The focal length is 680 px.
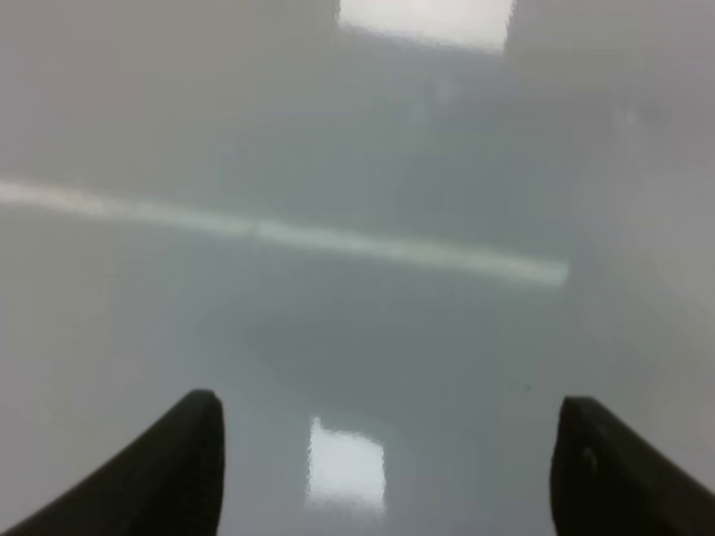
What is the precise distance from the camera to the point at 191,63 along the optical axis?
23.0 cm

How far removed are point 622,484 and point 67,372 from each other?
0.201 meters

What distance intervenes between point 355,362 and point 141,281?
7.9cm

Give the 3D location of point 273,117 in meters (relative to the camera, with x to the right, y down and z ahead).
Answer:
(-0.028, -0.049, 0.229)

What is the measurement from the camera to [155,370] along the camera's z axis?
0.237m

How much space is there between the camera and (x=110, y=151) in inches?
9.19

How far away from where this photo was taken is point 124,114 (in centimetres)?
23.2

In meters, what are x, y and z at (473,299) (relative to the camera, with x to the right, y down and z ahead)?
(0.039, 0.012, 0.227)

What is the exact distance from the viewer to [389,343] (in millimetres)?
230

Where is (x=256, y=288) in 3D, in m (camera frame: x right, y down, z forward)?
(-0.034, 0.008, 0.232)

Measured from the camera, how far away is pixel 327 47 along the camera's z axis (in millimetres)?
228

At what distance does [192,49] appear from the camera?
0.756ft

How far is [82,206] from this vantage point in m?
0.235

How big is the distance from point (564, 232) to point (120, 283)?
15.1 cm

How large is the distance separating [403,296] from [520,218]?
4.6 centimetres

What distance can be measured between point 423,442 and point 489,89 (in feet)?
0.393

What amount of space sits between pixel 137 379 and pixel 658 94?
198 mm

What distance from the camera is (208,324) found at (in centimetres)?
23.4
